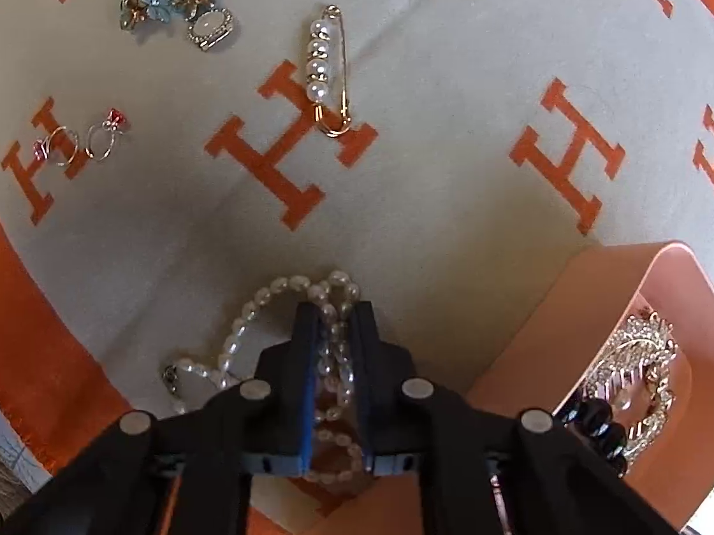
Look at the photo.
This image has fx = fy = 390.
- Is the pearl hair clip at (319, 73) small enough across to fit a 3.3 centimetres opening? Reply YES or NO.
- YES
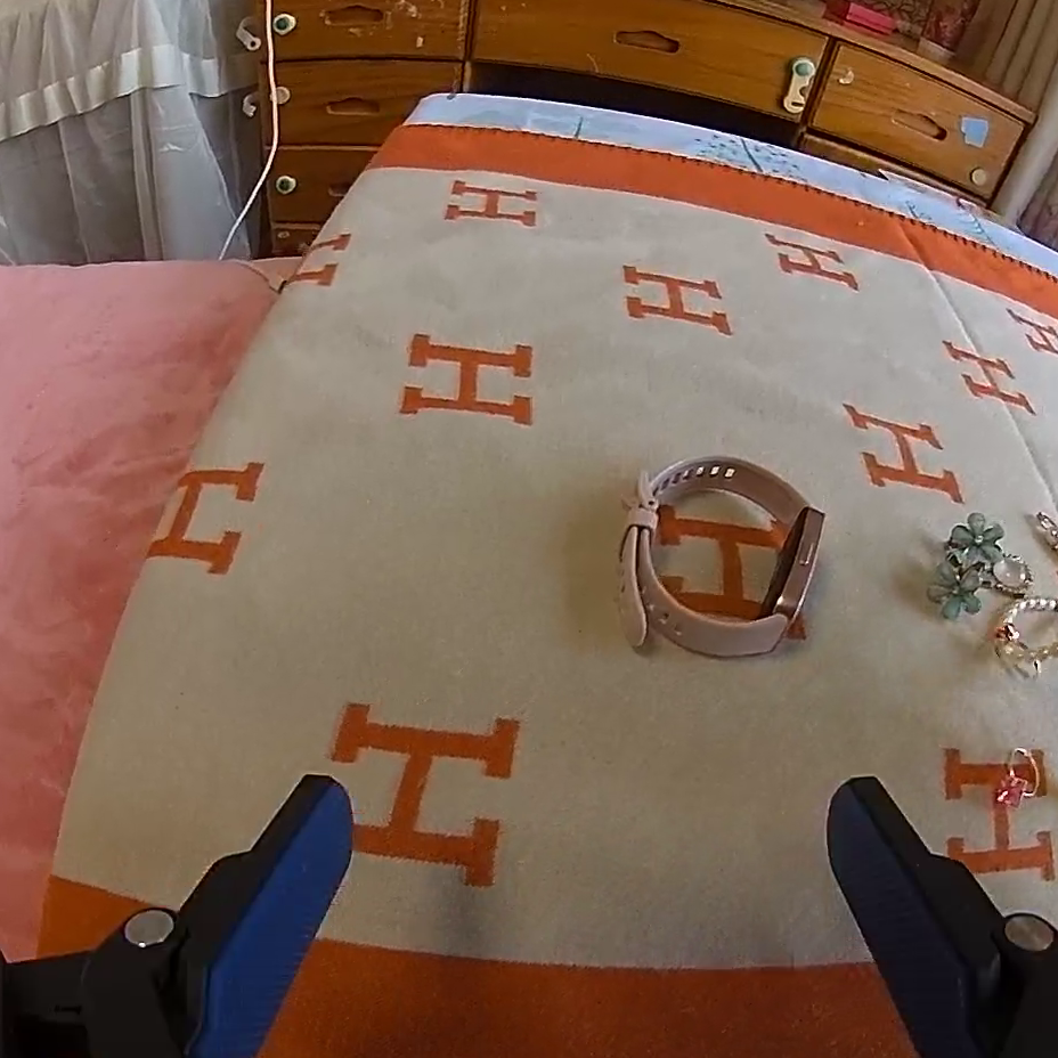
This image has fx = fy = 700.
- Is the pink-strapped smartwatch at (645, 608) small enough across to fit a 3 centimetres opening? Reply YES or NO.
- NO
